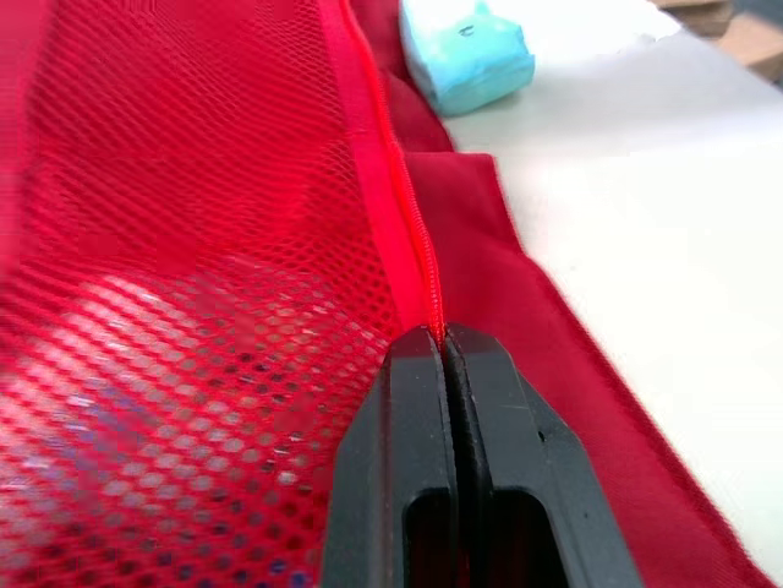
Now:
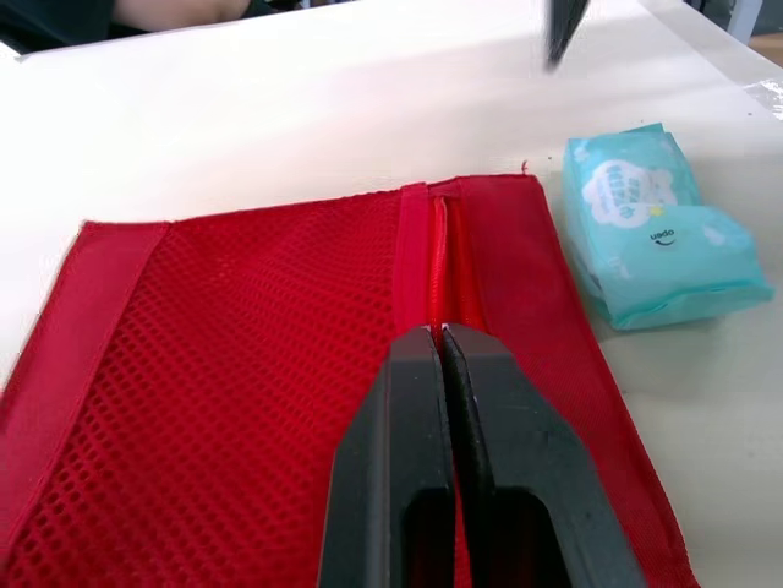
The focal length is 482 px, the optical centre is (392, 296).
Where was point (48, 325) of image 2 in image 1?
out of view
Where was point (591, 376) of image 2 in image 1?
[426, 119]
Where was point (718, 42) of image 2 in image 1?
out of view
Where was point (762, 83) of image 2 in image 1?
out of view
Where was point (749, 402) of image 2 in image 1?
[532, 131]
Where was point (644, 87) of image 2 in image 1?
out of view
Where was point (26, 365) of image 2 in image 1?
out of view
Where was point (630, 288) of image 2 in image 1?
[449, 61]
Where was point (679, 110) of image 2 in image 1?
out of view
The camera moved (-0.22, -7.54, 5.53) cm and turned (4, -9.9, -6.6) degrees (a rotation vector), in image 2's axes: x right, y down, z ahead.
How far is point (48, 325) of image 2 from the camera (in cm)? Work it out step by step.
In image 1: out of view, so can't triangulate
Depth ≈ 17.6 cm
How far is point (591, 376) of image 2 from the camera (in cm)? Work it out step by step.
In image 1: (426, 119)
Lens distortion: small
With the camera's turn undone = (426, 119) rotated by (-4, 9.9, 6.6) degrees = (528, 161)
Disparity in y = 161 - 376 = -215 px
Pixels from centre = 161 - 296 = -135 px
Depth = (focal length · move down - pixels from centre · move ahead) / disparity = (482 · (-7.54) - (-135) · 5.53) / (-215) = (-3634.28 - (-746.55)) / (-215) = -2887.73 / (-215) = 13.4 cm
